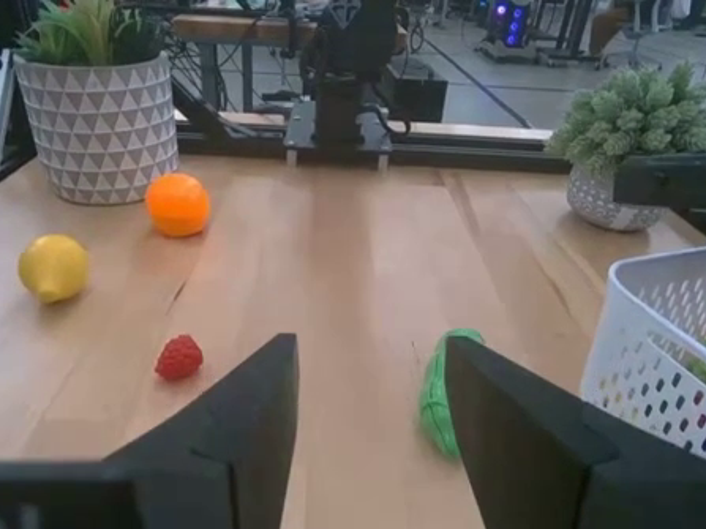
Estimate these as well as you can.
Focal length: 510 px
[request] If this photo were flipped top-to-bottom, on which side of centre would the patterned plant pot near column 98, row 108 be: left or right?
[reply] Left
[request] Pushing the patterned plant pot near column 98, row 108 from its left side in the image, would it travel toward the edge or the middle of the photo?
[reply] The middle
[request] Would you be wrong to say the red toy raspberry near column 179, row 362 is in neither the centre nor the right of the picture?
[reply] No
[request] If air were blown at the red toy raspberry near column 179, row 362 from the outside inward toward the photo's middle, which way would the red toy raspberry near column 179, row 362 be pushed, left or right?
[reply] Right
